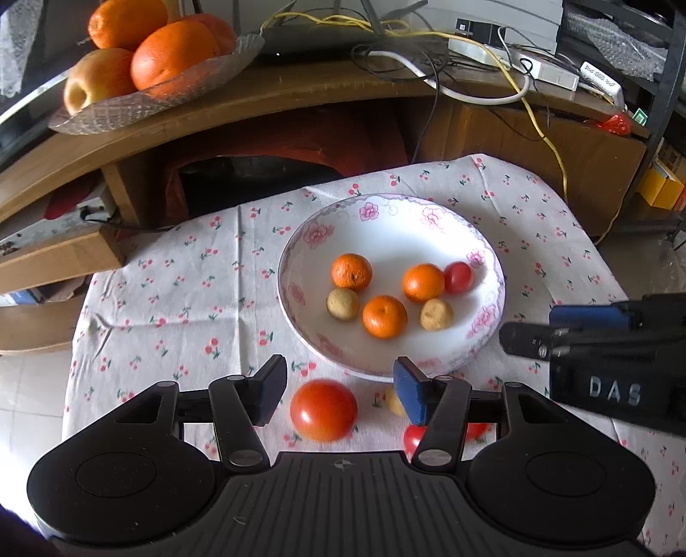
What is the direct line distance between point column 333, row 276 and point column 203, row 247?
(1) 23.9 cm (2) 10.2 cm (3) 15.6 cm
(3) 15.6 cm
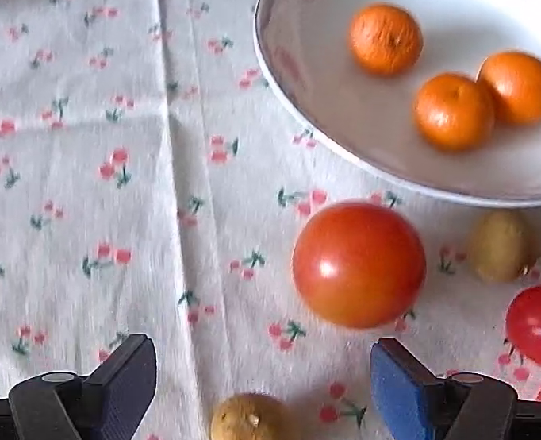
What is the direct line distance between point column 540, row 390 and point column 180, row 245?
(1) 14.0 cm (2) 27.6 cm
(1) 14.0 cm
